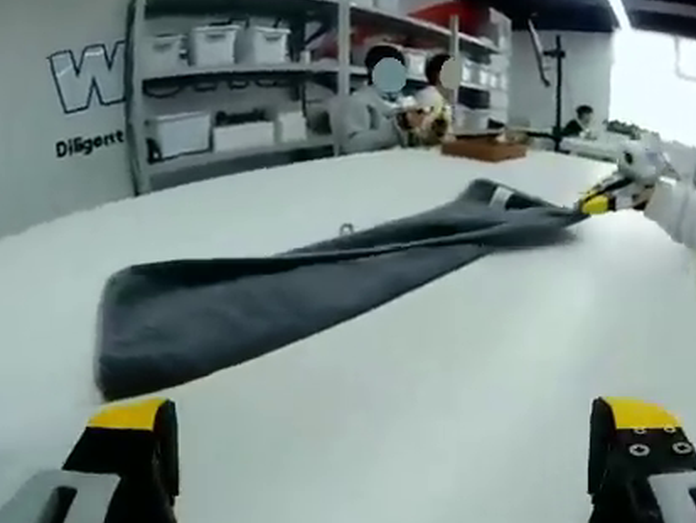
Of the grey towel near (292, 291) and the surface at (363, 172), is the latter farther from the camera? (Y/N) Y
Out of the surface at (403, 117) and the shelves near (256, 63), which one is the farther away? the shelves near (256, 63)
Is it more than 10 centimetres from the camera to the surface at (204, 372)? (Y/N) Y
